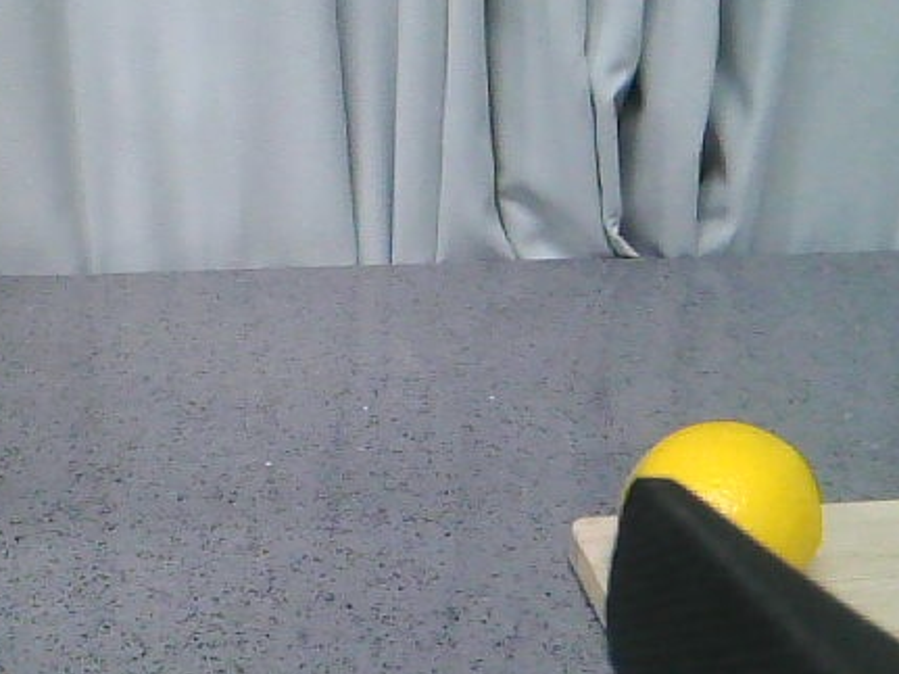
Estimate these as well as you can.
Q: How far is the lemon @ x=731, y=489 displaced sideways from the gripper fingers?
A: right by 15.6 cm
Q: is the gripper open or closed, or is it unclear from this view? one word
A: Unclear
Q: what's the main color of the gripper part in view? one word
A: Black
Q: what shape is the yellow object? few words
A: Round, roughly a ball
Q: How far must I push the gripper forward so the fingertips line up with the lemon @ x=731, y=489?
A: 21.7 cm
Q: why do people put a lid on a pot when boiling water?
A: The lid traps heat so the water boils faster.
